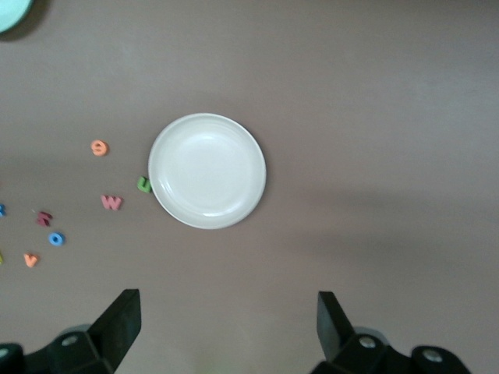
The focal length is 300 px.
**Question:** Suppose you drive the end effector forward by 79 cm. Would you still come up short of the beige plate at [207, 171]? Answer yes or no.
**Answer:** no

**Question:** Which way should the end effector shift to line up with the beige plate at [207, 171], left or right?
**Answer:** left

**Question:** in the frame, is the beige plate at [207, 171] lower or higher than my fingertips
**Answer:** higher

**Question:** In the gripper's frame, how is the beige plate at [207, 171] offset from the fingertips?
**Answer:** left: 6.3 cm, up: 4.7 cm, forward: 37.8 cm

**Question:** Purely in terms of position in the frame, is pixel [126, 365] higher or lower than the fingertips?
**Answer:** lower

